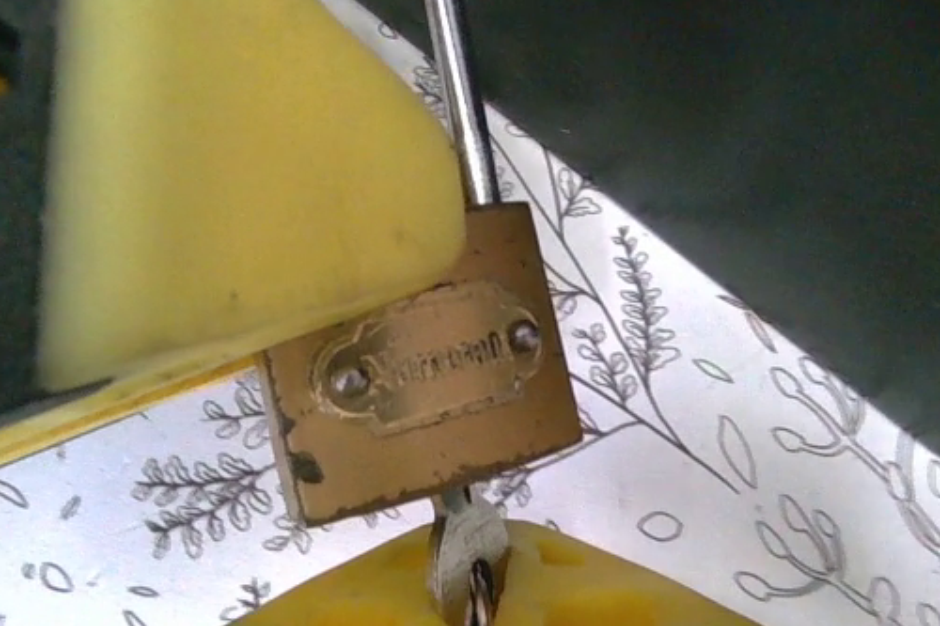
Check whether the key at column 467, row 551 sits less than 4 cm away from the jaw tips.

Yes

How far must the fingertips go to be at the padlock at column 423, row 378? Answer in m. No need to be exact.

Something like 0.04 m.

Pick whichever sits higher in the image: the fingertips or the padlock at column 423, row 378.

In the image, the padlock at column 423, row 378 appears higher than the fingertips.

